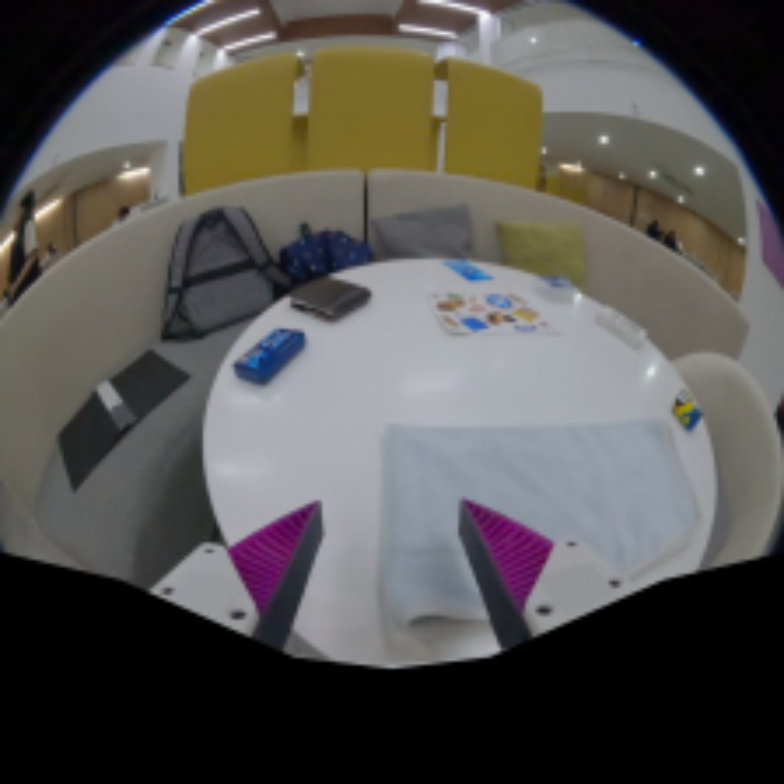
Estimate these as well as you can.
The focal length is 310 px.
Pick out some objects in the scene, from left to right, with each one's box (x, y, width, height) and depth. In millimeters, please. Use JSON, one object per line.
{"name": "gray backpack", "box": [161, 206, 129, 134], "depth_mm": 872}
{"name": "blue tissue pack", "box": [234, 329, 70, 56], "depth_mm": 362}
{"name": "dark brown wallet", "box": [290, 276, 81, 46], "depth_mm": 469}
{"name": "gray pillow", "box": [371, 203, 101, 56], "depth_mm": 1088}
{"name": "light blue towel", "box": [382, 420, 318, 203], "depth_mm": 228}
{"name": "sticker sheet", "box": [427, 294, 129, 42], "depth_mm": 492}
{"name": "blue card", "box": [444, 259, 50, 21], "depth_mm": 661}
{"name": "yellow green pillow", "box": [497, 224, 91, 63], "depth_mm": 1073}
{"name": "white box", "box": [595, 308, 53, 42], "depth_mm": 482}

